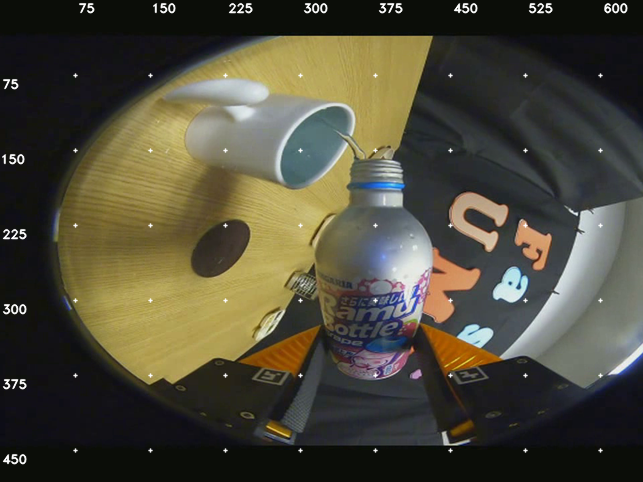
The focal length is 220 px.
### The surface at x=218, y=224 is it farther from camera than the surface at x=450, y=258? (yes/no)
no

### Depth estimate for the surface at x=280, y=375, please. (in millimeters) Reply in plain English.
The surface at x=280, y=375 has a depth from the camera of 74 mm.

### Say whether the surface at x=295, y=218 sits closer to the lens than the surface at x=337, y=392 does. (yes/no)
yes

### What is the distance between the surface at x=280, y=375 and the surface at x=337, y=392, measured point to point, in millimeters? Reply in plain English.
In the real scene, the surface at x=280, y=375 and the surface at x=337, y=392 are separated by 1016 mm, point to point.

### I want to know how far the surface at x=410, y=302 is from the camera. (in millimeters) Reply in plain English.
Along the camera's viewing axis, the surface at x=410, y=302 is 96 mm out.

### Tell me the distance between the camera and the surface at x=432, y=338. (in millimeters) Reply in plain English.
From where the picture was taken, the surface at x=432, y=338 is about 102 mm away.

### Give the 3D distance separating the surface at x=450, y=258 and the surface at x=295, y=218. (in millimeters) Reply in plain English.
Measured point to point, the surface at x=450, y=258 and the surface at x=295, y=218 are 641 mm apart.

